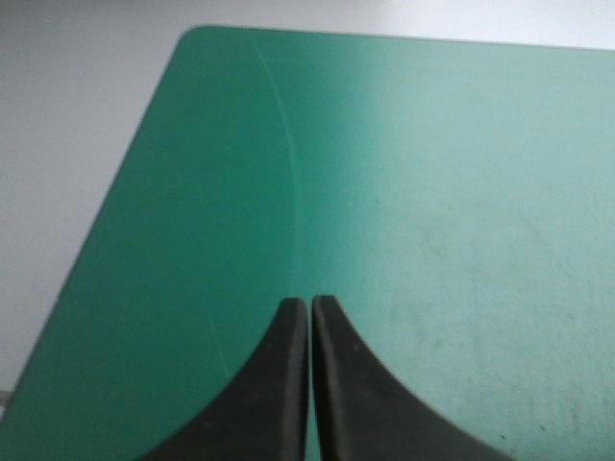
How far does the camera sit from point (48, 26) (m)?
0.441
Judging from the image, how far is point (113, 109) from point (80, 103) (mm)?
30
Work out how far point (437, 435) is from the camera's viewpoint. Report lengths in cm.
6.3
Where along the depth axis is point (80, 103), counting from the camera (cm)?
38.8
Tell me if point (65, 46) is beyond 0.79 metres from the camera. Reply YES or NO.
NO
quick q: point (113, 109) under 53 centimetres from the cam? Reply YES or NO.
YES
